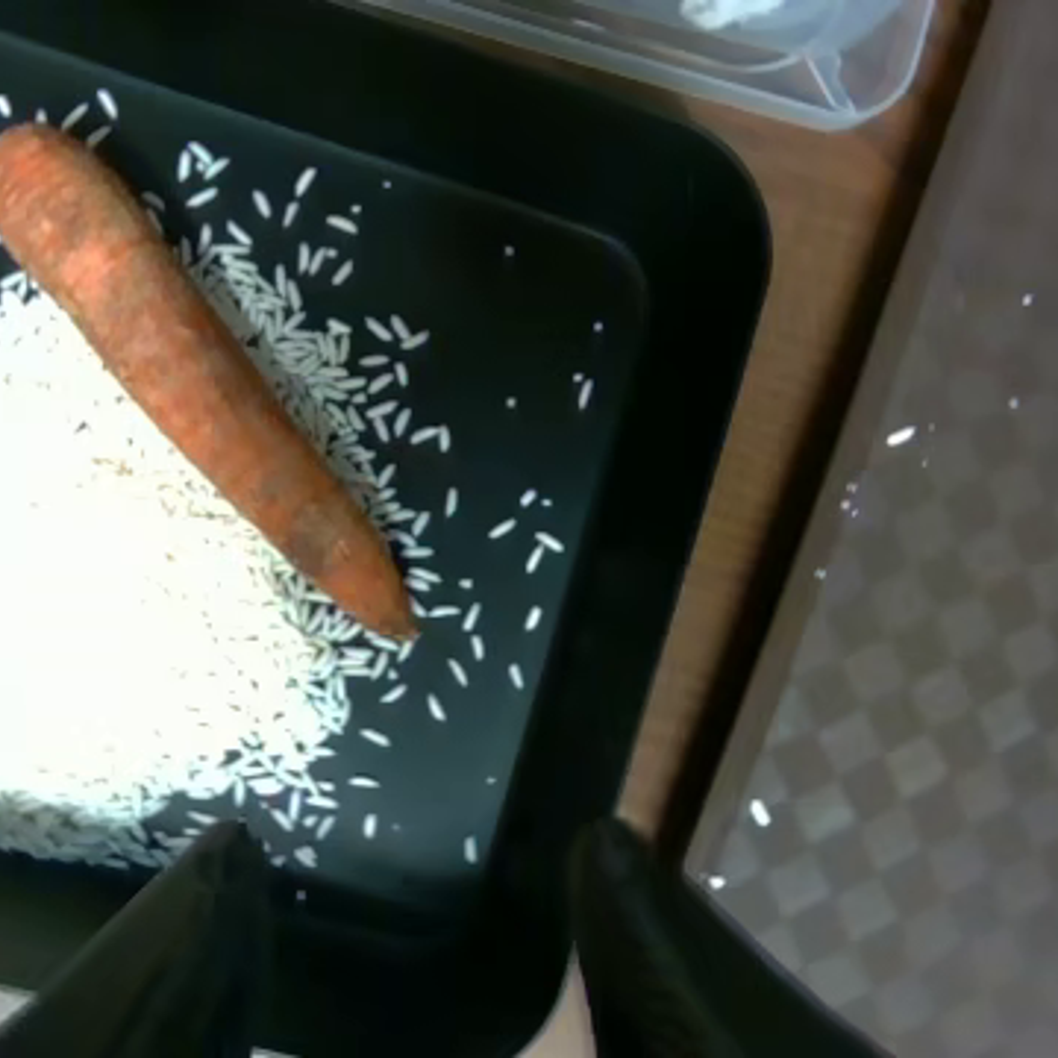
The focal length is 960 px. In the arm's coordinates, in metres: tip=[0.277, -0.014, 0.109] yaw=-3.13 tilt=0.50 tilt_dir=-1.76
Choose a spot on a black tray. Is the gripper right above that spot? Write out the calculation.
Black tray: at (483, 157)
Where the gripper would land: (345, 700)
Offset right in the picture ≈ 0.027 m
Offset up in the picture ≈ 0.117 m
Picture right, in the arm's axes = (cos(yaw), sin(yaw)) = (cos(-3.13), sin(-3.13)) = (-1.000, -0.012)
Picture up, in the arm's axes = (-sin(yaw), cos(yaw)) = (0.012, -1.000)
Move = offset right * picture right + offset up * picture up = 0.027 * (-1.000, -0.012) + 0.117 * (0.012, -1.000) = (-0.026, -0.117) m
Target = tip + move = (0.277, -0.014) + (-0.026, -0.117) = (0.251, -0.131) m
Distance to move = sqrt((-0.026)^2 + (-0.117)^2) = 0.120 m
Lined up (within 0.02 m)? 0.120 >= 0.02, so no
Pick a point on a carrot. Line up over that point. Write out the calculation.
Carrot: at (66, 216)
Where the gripper would land: (345, 700)
Offset right in the picture ≈ -0.054 m
Offset up in the picture ≈ 0.093 m
Picture right, in the arm's axes = (cos(yaw), sin(yaw)) = (cos(-3.13), sin(-3.13)) = (-1.000, -0.012)
Picture up, in the arm's axes = (-sin(yaw), cos(yaw)) = (0.012, -1.000)
Move = offset right * picture right + offset up * picture up = -0.054 * (-1.000, -0.012) + 0.093 * (0.012, -1.000) = (0.055, -0.092) m
Target = tip + move = (0.277, -0.014) + (0.055, -0.092) = (0.332, -0.106) m
Distance to move = sqrt(0.055^2 + (-0.092)^2) = 0.107 m
Lined up before the move (within 0.02 m)? 0.107 >= 0.02, so no
